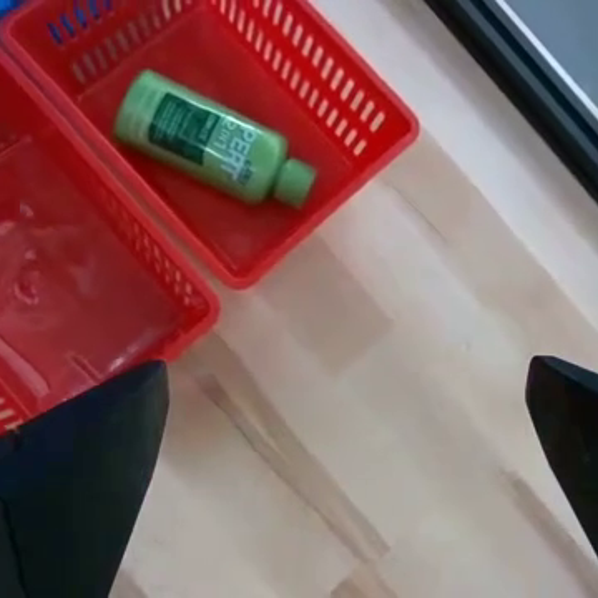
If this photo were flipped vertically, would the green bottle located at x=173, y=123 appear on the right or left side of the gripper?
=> Left
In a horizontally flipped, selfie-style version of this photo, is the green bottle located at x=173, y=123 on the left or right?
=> Right
